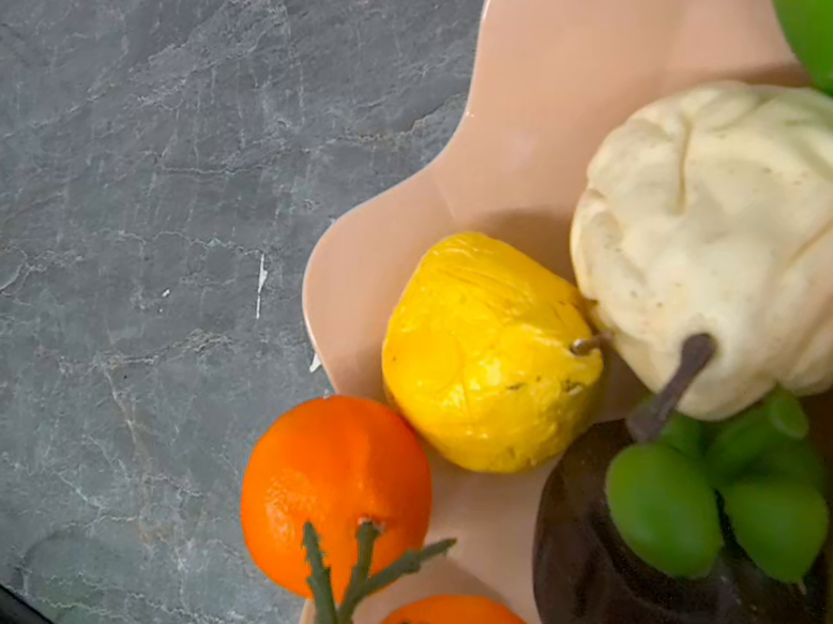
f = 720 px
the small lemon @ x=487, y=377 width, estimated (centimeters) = 5
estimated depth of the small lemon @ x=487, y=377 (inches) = 6
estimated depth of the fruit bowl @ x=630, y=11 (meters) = 0.18
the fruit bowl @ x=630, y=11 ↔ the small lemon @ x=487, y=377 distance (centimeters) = 10
